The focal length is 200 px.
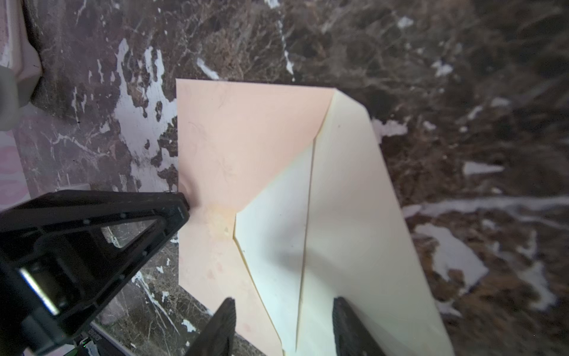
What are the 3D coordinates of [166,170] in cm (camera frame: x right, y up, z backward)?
(-9.4, 0.6, -16.2)

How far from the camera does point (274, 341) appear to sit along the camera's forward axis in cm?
13.1

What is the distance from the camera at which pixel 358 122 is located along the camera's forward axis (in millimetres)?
85

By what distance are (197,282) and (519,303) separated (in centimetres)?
18.5

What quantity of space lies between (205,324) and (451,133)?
0.208m

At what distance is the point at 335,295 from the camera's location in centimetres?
10.2

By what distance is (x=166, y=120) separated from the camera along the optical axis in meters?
0.151

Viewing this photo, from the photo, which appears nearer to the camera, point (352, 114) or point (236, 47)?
point (352, 114)

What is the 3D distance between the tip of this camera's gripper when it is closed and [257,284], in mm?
41

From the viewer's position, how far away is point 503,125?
0.065 meters

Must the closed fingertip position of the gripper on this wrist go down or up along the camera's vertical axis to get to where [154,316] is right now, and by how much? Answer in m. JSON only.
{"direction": "down", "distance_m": 0.090}

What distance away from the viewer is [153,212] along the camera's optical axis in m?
0.125

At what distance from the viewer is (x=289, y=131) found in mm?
100

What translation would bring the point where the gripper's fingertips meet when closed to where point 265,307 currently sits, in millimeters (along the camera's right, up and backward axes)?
(-10, -27, -34)

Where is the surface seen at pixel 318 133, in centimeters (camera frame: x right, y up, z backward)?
(1.7, 2.0, -9.3)

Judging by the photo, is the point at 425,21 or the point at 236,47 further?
the point at 236,47

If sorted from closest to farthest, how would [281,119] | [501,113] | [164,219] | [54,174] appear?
[501,113] < [281,119] < [164,219] < [54,174]

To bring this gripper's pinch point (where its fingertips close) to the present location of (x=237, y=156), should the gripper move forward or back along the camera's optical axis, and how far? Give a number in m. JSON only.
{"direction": "forward", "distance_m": 0.026}

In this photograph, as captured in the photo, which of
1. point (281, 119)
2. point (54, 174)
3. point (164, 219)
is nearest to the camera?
point (281, 119)

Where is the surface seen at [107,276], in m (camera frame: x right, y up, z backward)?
(-0.103, -0.054, -0.117)

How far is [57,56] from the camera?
234 millimetres

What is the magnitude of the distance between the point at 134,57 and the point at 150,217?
12.4 centimetres

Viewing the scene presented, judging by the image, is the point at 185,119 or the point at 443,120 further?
the point at 185,119

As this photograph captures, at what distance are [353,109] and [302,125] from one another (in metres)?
0.024

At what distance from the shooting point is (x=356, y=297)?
0.315ft

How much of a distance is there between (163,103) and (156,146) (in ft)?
0.110

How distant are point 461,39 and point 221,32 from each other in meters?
0.111
